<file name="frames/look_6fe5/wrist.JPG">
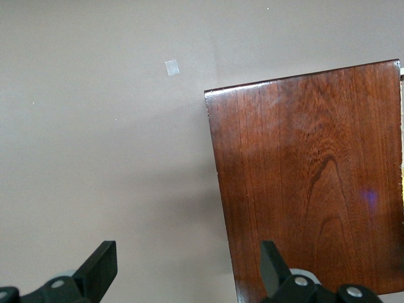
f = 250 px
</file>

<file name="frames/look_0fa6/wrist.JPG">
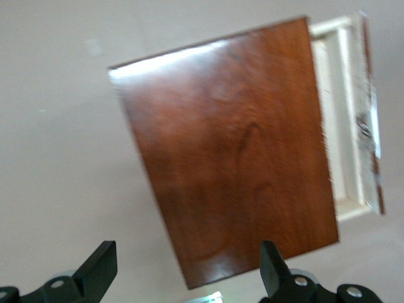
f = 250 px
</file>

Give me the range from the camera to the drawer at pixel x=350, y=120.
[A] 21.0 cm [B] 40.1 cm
B

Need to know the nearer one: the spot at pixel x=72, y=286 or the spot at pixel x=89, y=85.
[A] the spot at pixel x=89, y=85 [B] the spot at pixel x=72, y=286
B

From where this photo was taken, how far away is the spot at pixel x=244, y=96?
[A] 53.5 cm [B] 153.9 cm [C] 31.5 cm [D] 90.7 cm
C

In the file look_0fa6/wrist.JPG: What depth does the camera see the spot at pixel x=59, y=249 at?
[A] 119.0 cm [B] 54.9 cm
B

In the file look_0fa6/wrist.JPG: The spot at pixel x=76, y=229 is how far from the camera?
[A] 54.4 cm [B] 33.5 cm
A

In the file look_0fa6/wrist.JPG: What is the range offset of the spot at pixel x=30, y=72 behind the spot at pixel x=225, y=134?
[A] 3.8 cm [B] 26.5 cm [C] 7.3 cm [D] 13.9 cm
D

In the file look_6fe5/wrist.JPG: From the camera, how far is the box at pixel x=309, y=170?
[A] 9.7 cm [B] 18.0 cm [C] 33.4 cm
C

